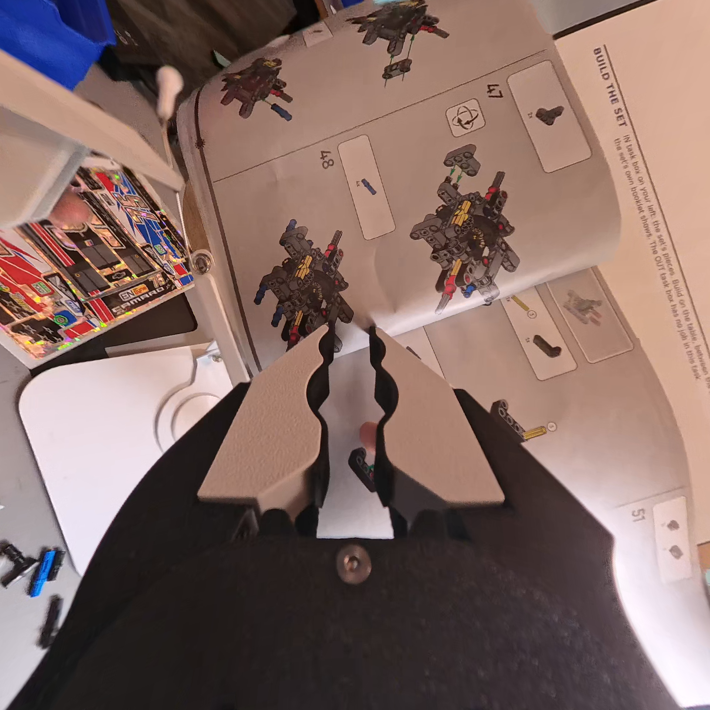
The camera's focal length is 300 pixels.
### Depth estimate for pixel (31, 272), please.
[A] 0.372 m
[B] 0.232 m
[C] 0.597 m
B

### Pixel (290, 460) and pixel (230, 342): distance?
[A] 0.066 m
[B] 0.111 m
B

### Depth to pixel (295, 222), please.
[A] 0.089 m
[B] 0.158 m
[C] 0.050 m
B

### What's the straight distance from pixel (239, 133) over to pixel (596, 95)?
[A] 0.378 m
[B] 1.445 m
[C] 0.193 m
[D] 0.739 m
C

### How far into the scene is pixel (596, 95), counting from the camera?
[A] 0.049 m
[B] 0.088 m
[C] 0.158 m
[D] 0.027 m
C

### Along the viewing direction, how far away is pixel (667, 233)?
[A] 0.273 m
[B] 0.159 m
B

